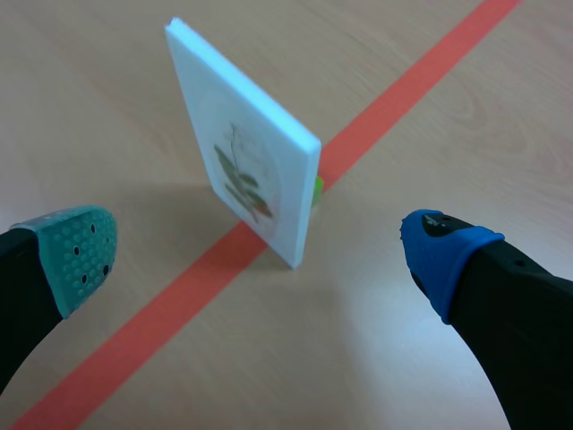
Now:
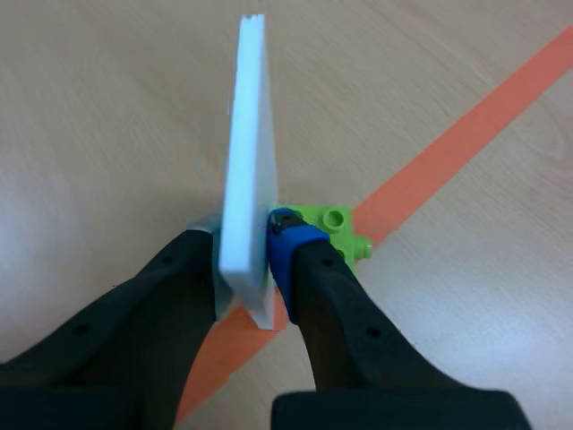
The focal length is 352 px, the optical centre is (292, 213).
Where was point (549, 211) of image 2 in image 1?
[461, 165]
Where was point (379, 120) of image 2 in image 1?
[309, 100]
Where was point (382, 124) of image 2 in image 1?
[313, 104]
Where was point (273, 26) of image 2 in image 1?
[213, 27]
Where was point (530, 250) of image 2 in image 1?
[445, 198]
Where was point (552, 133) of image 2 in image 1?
[463, 98]
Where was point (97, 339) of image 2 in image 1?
on the gripper
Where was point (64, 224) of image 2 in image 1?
[32, 212]
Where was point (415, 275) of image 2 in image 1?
[345, 228]
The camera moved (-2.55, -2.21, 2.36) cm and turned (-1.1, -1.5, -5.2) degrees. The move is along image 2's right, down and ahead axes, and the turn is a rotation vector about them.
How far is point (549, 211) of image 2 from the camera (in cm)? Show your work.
Same point in image 1: (461, 165)
Lens distortion: small
Corrected for the turn = (461, 165) rotated by (1.1, 1.5, 5.2) degrees = (477, 174)
Shift in x = 477 − 549 = -72 px
Pixels from centre = 477 − 292 = 185 px
Depth = (focal length × move right − pixels from centre × move ahead) / shift = (352 × (-2.55) − 185 × 2.36) / (-72) = (-897.6 − 436.6) / (-72) = -1334.2 / (-72) = 18.5 cm
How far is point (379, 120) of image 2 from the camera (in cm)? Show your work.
Same point in image 1: (309, 100)
Lens distortion: small
Corrected for the turn = (309, 100) rotated by (1.1, 1.5, 5.2) degrees = (329, 95)
Shift in x = 329 − 379 = -50 px
Pixels from centre = 329 − 292 = 37 px
Depth = (focal length × move right − pixels from centre × move ahead) / shift = (352 × (-2.55) − 37 × 2.36) / (-50) = (-897.6 − 87.32) / (-50) = -984.92 / (-50) = 19.7 cm
